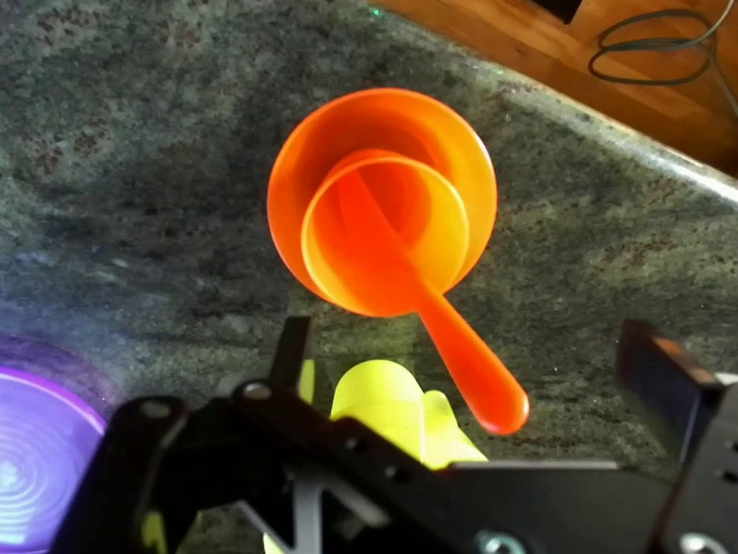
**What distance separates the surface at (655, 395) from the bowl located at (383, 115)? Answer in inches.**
roughly 8.1 in

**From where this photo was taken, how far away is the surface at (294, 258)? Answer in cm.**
roughly 30.2 cm

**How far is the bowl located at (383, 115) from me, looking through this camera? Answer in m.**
roughly 0.301 m

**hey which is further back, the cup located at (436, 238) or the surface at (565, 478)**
the cup located at (436, 238)

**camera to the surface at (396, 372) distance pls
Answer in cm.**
roughly 36.2 cm

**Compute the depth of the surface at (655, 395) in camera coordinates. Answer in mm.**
roughly 141 mm

